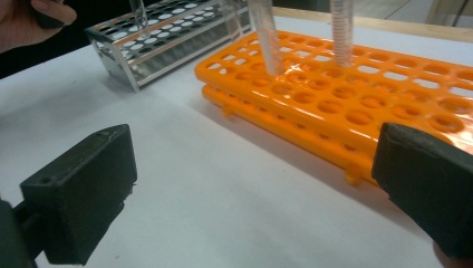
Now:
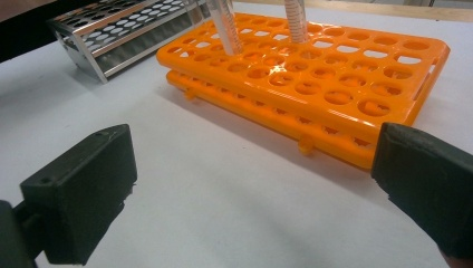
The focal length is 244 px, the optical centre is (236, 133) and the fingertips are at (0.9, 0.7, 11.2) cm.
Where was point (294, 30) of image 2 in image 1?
[339, 54]
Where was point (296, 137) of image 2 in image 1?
[342, 165]
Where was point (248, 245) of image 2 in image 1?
out of view
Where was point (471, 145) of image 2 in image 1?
out of view
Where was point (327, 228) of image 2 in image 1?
[378, 265]
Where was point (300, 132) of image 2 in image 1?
[346, 160]
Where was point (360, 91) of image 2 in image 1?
[411, 121]
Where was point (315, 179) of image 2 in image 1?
[361, 210]
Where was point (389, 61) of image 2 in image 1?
[443, 93]
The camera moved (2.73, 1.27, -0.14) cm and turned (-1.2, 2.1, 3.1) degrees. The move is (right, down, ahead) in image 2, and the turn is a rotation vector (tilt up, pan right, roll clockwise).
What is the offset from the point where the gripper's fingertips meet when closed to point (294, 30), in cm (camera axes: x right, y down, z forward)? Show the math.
Same point in image 1: (339, 54)
Lens distortion: small
With the camera's turn undone = (339, 54) rotated by (1.2, -2.1, -3.1) degrees = (325, 44)
Shift in x = 325 − 294 = 31 px
Pixels from centre = 325 − 236 = 89 px
Depth = (focal length × move right − pixels from centre × move ahead) ÷ shift = (244 × 2.73 − 89 × (-0.14)) ÷ 31 = (666.12 − (-12.46)) ÷ 31 = 678.58 ÷ 31 = 21.9 cm
Right of the camera = (x − centre x) × depth ÷ focal length = (294 − 236) × 21.9 ÷ 244 = 5.2 cm
Down from the camera = (y − centre y) × depth ÷ focal length = (30 − 133) × 21.9 ÷ 244 = -9.2 cm
Offset = (right, down, depth) − fingertips = (5.2, -9.2, 21.9) − (0.9, 0.7, 11.2) = (4.3, -9.9, 10.7) cm
Between the fingers? no
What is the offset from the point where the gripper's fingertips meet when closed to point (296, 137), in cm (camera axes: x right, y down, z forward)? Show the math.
Same point in image 1: (342, 165)
Lens distortion: small
With the camera's turn undone = (342, 165) rotated by (1.2, -2.1, -3.1) degrees = (333, 154)
Shift in x = 333 − 296 = 37 px
Pixels from centre = 333 − 236 = 97 px
Depth = (focal length × move right − pixels from centre × move ahead) ÷ shift = (244 × 2.73 − 97 × (-0.14)) ÷ 37 = (666.12 − (-13.58)) ÷ 37 = 679.7 ÷ 37 = 18.4 cm
Right of the camera = (x − centre x) × depth ÷ focal length = (296 − 236) × 18.4 ÷ 244 = 4.5 cm
Down from the camera = (y − centre y) × depth ÷ focal length = (137 − 133) × 18.4 ÷ 244 = 0.3 cm
Offset = (right, down, depth) − fingertips = (4.5, 0.3, 18.4) − (0.9, 0.7, 11.2) = (3.6, -0.4, 7.2) cm
Between the fingers? no
